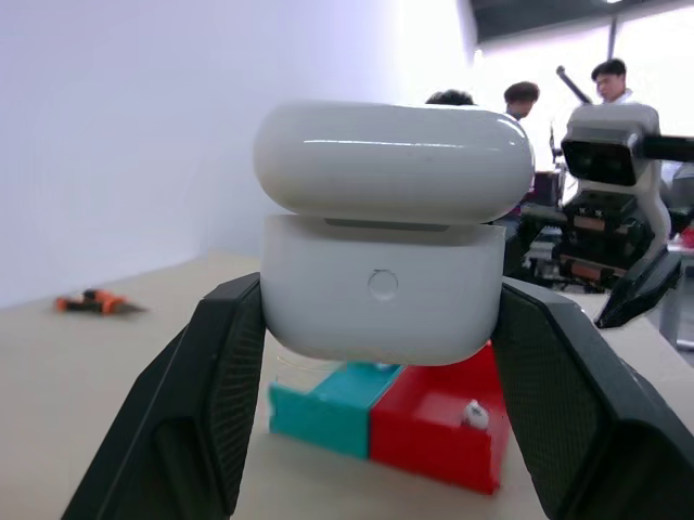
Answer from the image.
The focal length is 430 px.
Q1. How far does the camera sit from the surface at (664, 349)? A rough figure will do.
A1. approximately 46 cm

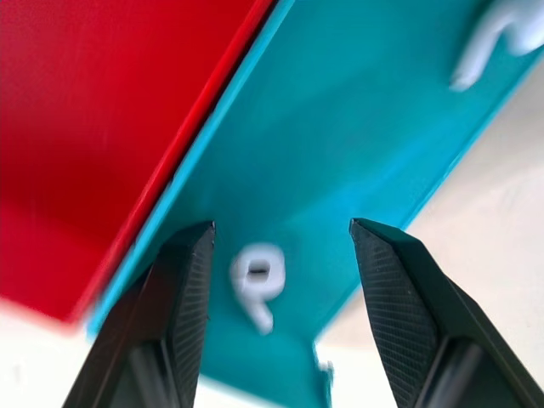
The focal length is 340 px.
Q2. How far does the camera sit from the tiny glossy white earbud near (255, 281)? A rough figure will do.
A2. approximately 11 cm

